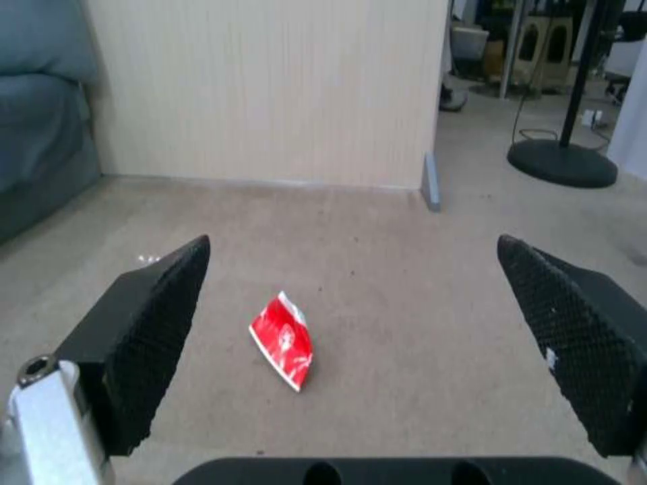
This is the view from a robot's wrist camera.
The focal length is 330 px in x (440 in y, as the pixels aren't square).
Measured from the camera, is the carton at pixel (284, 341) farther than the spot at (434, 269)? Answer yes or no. no
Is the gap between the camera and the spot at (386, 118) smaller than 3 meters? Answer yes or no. yes
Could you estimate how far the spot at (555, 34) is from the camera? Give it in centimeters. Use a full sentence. In camera coordinates, the spot at (555, 34) has a depth of 280.6 centimeters.
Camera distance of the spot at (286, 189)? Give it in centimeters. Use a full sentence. The range from the camera to the spot at (286, 189) is 118.8 centimeters.
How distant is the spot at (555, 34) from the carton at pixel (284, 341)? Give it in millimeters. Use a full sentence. The estimated distance from the spot at (555, 34) to the carton at pixel (284, 341) is 3360 millimeters.
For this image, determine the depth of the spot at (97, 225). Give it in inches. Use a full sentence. In camera coordinates, the spot at (97, 225) has a depth of 38.8 inches.
